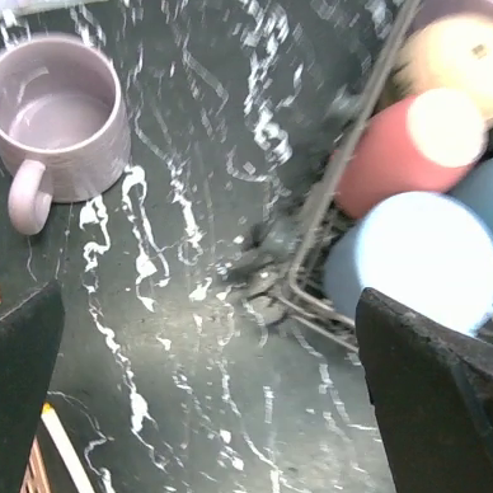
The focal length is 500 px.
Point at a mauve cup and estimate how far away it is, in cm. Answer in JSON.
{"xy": [54, 109], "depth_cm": 41.3}
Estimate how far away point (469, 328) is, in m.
0.322
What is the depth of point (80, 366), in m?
0.373
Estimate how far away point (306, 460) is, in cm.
37.9
